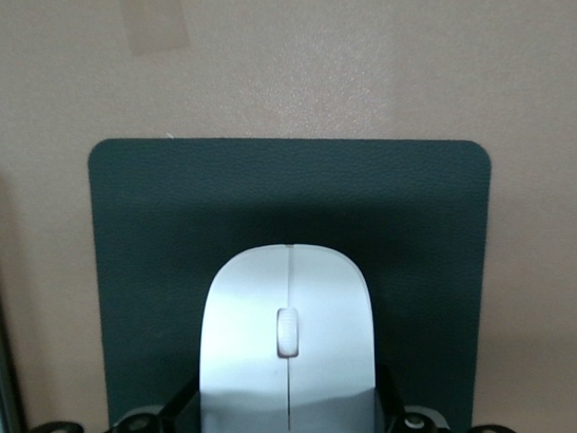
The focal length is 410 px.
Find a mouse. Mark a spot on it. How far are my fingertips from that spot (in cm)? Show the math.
Where the fingertips would meet: pixel (293, 383), depth ≈ 16.4 cm
Mouse: pixel (288, 381), depth ≈ 13.4 cm
Ahead = object depth − fingertip depth = 13.4 − 16.4 = -3.0 cm
Right of the fingertips ≈ 0.0 cm
Down from the fingertips ≈ -1.2 cm
Total distance = √(ahead² + right² + down²) = √((-3.0)² + 0.0² + (-1.2)²) = 3.2 cm
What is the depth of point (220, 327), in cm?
13.6
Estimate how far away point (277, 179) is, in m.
0.16
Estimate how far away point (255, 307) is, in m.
0.14
